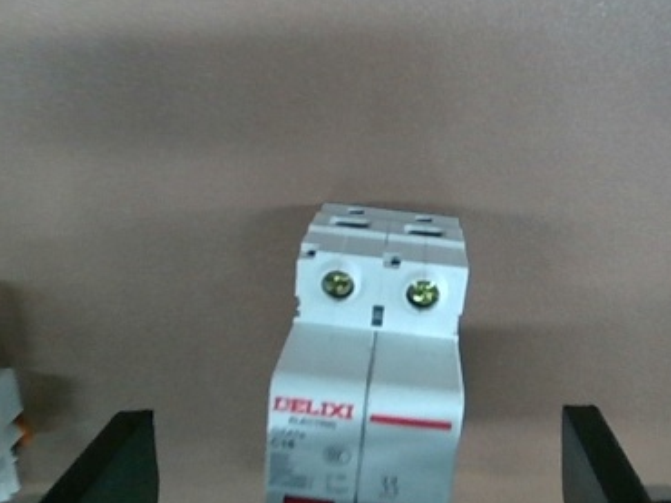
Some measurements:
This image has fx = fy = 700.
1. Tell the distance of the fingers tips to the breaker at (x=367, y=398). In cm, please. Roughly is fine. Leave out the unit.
4
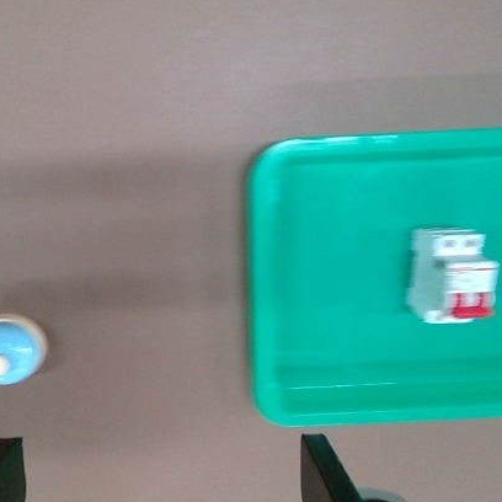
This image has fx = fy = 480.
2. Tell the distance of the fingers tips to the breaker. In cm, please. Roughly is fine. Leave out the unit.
30
